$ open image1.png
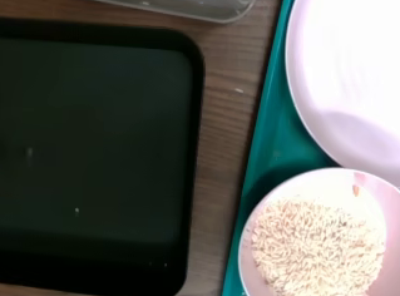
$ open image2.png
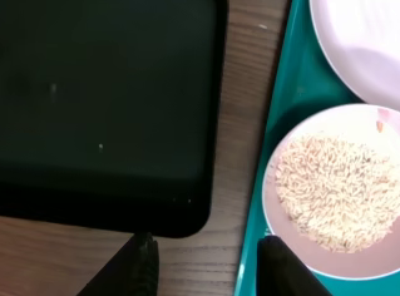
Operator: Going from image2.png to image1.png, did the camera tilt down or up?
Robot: Up
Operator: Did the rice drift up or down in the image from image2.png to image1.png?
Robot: Down
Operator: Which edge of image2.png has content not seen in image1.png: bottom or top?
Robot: Bottom
